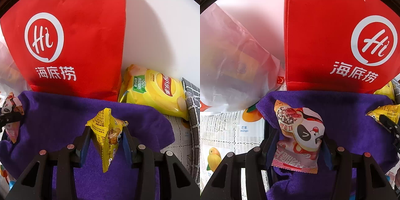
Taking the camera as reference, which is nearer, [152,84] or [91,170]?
[91,170]

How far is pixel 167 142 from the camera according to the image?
0.393ft

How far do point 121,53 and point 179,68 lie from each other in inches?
8.84

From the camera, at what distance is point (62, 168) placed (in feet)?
0.154

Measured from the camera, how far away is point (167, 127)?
13.0 centimetres

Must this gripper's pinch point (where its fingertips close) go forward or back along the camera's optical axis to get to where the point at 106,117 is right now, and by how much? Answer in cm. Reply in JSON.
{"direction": "back", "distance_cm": 3.4}

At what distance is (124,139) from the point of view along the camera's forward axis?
0.292ft

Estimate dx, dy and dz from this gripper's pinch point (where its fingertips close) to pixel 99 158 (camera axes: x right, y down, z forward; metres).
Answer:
(-0.012, 0.053, 0.009)

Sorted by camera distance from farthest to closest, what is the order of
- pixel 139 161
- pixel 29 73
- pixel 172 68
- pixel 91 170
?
pixel 172 68
pixel 29 73
pixel 91 170
pixel 139 161

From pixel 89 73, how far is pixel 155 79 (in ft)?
0.468

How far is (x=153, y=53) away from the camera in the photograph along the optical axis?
0.187 m

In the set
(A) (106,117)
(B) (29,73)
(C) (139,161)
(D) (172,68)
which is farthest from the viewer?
(D) (172,68)

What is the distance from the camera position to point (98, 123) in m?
0.094

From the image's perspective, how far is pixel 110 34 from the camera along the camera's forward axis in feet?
0.262

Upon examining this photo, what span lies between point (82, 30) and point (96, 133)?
0.362 ft

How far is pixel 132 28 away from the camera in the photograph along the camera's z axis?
0.153m

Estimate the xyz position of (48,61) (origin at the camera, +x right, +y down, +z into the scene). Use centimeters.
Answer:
(-8.1, -6.1, 12.5)

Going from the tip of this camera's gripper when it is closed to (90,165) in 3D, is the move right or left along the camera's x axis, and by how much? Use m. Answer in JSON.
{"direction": "left", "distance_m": 0.026}

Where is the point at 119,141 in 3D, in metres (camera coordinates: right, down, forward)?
(0.020, 0.045, 0.095)

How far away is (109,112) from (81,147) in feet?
0.143

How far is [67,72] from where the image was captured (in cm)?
13.6

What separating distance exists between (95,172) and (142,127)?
0.356 feet

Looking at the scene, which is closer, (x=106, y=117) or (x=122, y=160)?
(x=106, y=117)

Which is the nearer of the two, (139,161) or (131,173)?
(139,161)

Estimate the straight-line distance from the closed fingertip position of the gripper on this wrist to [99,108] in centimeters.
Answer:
5.5

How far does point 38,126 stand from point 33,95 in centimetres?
8.0

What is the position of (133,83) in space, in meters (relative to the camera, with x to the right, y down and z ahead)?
(0.064, -0.032, 0.172)
